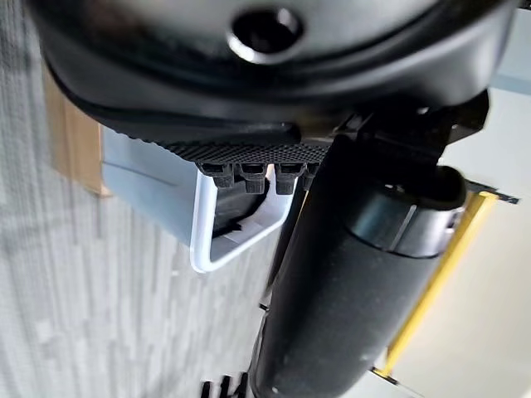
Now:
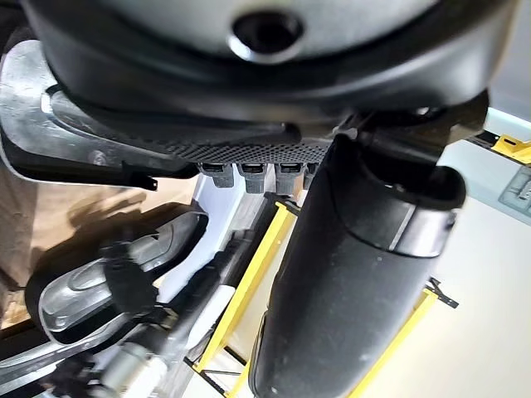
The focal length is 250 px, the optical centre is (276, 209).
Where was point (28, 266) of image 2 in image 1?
hidden
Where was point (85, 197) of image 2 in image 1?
hidden
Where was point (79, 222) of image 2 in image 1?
hidden
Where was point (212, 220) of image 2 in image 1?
hidden
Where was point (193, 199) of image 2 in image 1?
hidden
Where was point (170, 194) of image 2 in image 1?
hidden
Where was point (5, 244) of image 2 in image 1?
hidden
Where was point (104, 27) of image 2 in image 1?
on the gripper
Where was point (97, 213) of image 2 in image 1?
hidden
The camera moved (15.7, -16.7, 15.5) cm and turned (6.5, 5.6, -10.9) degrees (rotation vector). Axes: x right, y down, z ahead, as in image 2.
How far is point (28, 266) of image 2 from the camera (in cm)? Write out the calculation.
Same point in image 1: hidden, so can't triangulate
Estimated depth ≈ 28.3 cm
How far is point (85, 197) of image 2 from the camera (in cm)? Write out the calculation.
Same point in image 1: hidden, so can't triangulate
Estimated depth ≈ 29.4 cm
